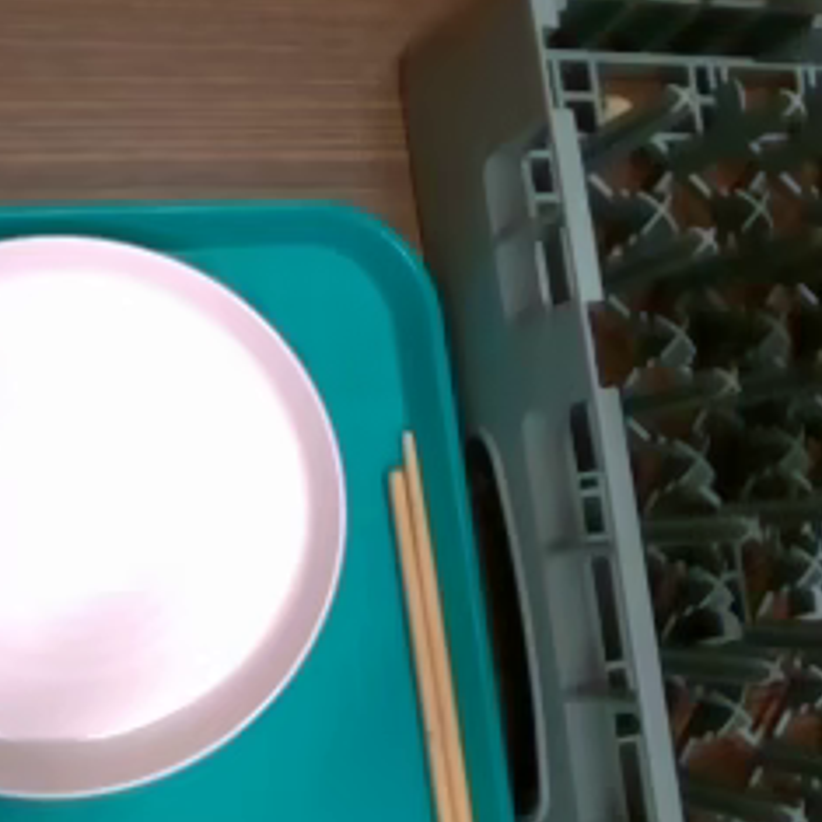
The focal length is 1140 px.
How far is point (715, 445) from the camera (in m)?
0.496
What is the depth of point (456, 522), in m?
0.443
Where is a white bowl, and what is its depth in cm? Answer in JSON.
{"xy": [57, 512], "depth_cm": 39.2}
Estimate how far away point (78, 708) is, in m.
0.386
